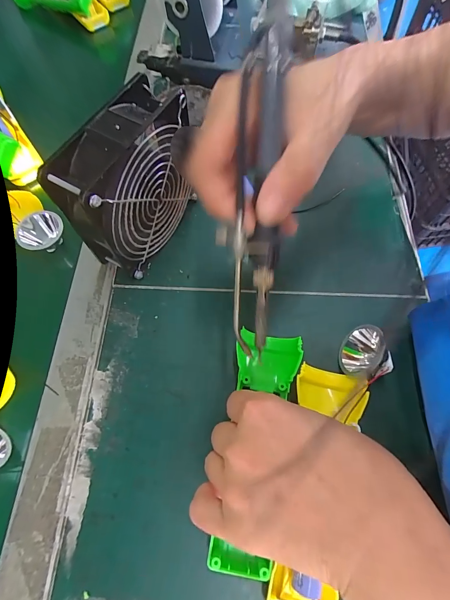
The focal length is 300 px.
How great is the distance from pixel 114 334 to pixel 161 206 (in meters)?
0.12

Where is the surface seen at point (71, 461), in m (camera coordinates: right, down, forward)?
(-0.119, 0.125, 0.235)

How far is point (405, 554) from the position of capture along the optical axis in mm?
118

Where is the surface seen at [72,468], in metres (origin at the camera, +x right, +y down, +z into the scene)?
(-0.118, 0.130, 0.233)

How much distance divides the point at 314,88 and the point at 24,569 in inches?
14.02

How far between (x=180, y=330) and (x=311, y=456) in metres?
0.16

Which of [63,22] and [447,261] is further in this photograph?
[447,261]

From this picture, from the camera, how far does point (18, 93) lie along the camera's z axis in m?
0.96

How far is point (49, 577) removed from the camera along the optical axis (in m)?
0.21

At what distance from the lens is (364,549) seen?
0.12 meters

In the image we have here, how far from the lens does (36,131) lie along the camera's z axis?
1096 millimetres

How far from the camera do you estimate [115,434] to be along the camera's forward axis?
242 millimetres

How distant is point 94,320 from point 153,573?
197 mm

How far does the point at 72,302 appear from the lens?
0.937 ft

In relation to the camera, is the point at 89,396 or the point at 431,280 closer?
the point at 89,396

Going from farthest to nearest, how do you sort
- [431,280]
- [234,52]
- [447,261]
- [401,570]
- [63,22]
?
1. [447,261]
2. [63,22]
3. [431,280]
4. [234,52]
5. [401,570]

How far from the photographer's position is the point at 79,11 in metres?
0.45

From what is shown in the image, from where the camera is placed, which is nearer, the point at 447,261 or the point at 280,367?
the point at 280,367

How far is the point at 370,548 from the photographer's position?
12.2 cm

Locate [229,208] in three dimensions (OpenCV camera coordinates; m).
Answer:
(0.002, -0.050, 0.167)

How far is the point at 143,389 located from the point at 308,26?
0.38 m

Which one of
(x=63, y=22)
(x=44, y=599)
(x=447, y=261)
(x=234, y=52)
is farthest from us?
(x=447, y=261)

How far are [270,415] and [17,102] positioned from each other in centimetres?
129.3
